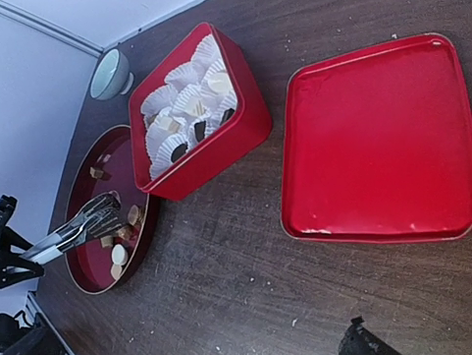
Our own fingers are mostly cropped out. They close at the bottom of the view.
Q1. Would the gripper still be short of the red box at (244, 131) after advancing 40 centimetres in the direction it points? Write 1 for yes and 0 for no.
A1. 0

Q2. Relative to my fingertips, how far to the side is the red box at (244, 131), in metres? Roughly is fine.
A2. For the red box at (244, 131): 0.05 metres right.

